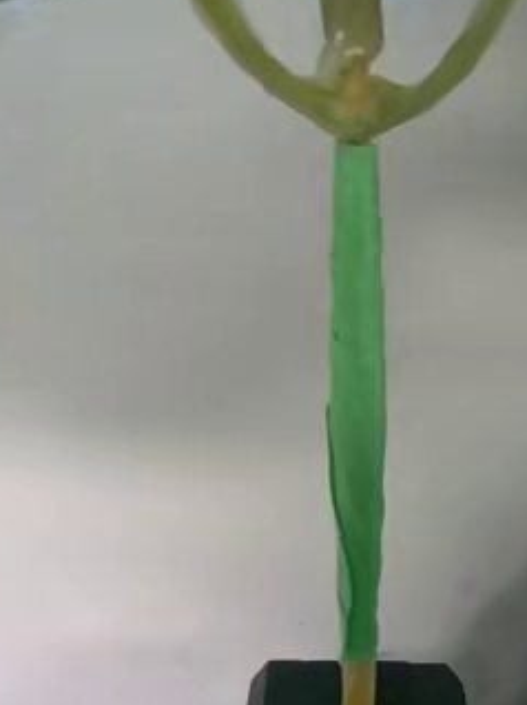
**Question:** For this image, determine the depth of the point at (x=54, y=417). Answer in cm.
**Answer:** 13.3 cm

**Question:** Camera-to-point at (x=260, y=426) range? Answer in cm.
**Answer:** 13.2 cm

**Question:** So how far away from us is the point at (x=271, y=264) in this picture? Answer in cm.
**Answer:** 12.9 cm

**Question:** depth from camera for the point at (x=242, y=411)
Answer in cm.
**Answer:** 13.2 cm

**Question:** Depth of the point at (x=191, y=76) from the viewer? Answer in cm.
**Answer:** 12.5 cm

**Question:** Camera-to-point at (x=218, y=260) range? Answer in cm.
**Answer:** 12.9 cm

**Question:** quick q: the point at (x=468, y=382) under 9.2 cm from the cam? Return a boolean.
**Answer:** False

